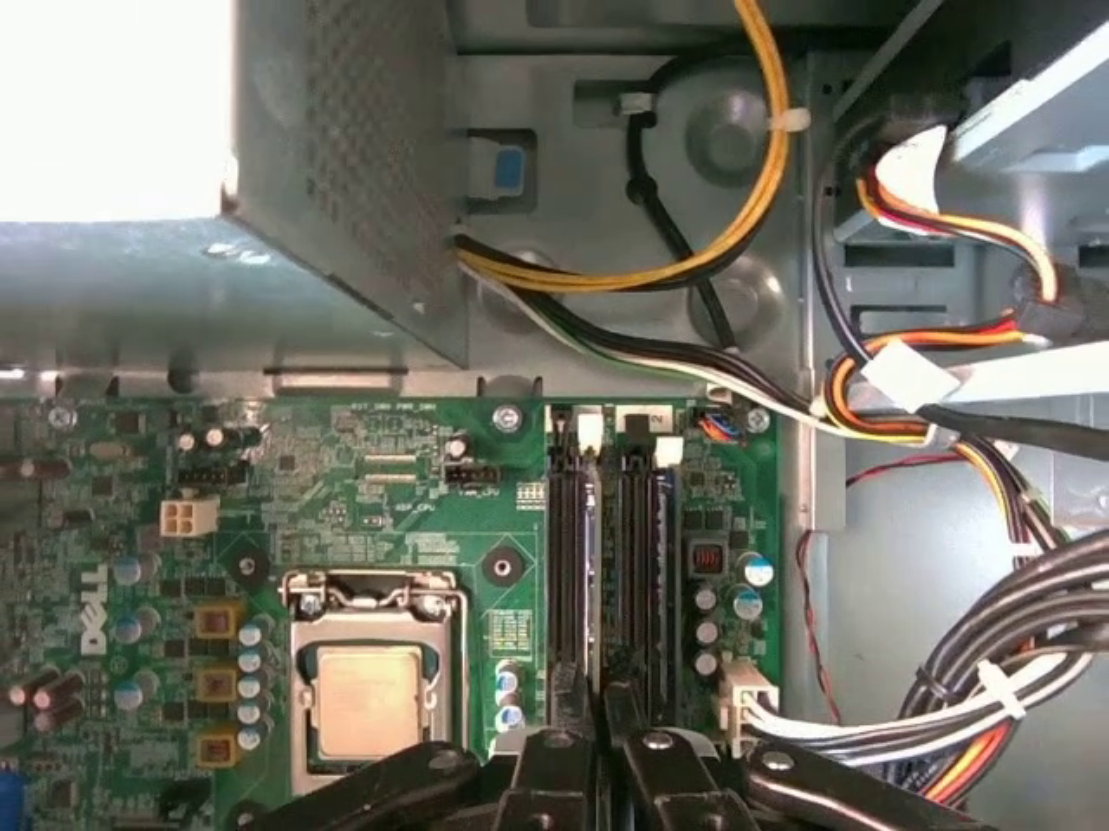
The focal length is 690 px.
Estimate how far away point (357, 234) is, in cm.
10.0
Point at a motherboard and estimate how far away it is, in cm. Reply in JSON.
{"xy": [264, 596], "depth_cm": 20.0}
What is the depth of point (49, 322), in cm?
12.2
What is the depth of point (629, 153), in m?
0.210
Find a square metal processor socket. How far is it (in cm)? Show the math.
Location: (368, 717)
Opposite edges: (316, 702), (421, 702)
Span in the image = 421 - 316 = 105 px
Real span: about 3.0 cm
Depth = focal length * real span / span in the image = 690 * 3.0 / 105 = 19.7 cm
